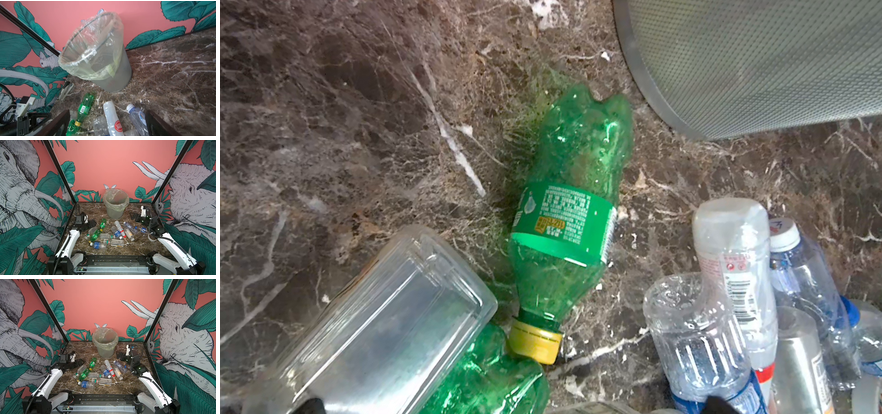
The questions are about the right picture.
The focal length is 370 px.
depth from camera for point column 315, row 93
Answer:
19.2 centimetres
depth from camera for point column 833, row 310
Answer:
39.9 centimetres
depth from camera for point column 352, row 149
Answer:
20.1 centimetres
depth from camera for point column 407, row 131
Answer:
22.0 centimetres
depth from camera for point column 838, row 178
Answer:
55.0 centimetres
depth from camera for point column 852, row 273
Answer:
55.8 centimetres
